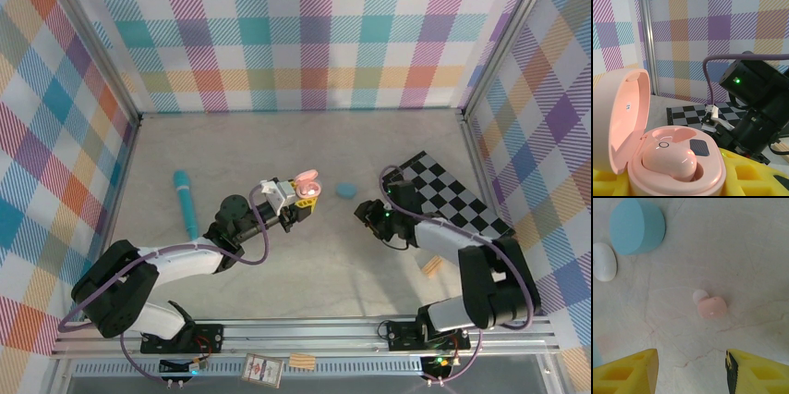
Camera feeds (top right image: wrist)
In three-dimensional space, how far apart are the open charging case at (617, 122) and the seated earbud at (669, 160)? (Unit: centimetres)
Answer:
3.2 cm.
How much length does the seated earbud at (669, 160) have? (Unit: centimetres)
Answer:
2.1 cm.
